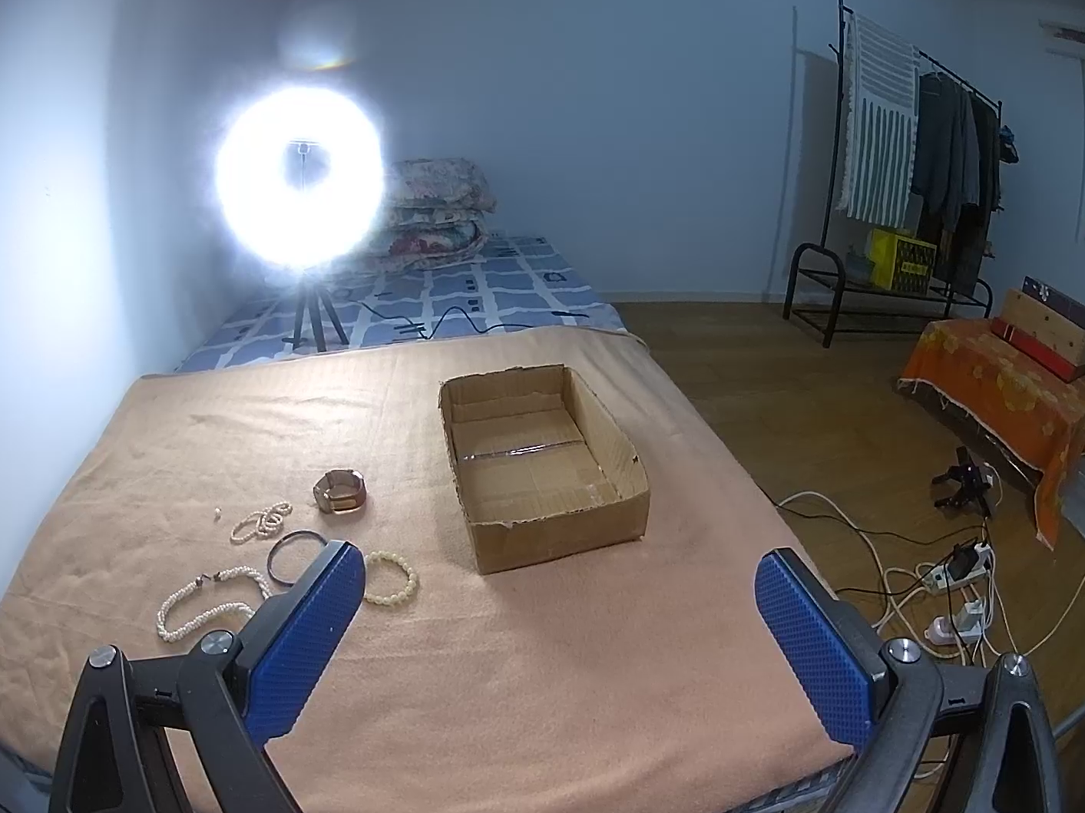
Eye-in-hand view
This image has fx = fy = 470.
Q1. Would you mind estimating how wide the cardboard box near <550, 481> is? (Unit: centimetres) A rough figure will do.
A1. Looks like 19 centimetres.

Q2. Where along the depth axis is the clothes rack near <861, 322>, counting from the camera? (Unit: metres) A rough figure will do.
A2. Close to 2.00 metres.

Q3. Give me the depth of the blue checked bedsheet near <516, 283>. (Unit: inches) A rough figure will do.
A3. The camera is 49 inches from the blue checked bedsheet near <516, 283>.

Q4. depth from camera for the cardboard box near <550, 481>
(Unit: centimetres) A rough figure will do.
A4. The camera is 51 centimetres from the cardboard box near <550, 481>.

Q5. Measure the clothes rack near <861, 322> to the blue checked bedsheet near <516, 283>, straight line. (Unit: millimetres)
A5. I'd say 1825 millimetres.

